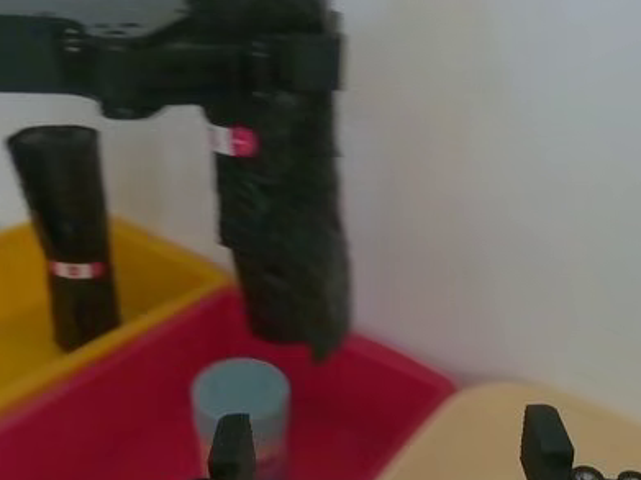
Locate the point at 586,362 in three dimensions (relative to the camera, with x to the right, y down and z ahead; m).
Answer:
(0.144, 0.067, 0.338)

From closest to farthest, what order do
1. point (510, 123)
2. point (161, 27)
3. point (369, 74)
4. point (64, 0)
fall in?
point (161, 27) → point (64, 0) → point (510, 123) → point (369, 74)

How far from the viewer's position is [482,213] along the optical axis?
13.53 inches

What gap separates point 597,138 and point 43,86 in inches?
9.08

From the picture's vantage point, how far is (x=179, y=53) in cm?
20.1

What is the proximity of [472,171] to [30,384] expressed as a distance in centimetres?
25.7

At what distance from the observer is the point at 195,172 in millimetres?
456

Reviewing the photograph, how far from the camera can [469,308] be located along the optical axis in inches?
14.58

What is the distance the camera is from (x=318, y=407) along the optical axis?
1.348ft

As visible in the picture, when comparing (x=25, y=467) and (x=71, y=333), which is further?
(x=71, y=333)

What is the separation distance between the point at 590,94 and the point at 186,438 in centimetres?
29.7

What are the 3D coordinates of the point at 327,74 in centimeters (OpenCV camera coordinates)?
(0.2, -5.1, 20.5)

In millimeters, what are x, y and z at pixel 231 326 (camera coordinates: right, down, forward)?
(-59, 59, 437)

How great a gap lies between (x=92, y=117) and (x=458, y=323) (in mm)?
309

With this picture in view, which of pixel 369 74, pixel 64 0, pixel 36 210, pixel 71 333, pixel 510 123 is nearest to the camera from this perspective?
pixel 64 0

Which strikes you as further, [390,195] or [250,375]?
[390,195]

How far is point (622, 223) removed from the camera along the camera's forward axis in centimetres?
30.0

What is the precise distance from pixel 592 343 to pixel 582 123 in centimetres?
11.7

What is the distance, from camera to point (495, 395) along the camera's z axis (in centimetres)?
35.0

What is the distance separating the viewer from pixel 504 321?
0.36 metres

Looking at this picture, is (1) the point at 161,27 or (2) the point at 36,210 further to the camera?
(2) the point at 36,210

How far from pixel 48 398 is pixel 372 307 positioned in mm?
194

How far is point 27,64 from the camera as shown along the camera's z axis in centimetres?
22.2
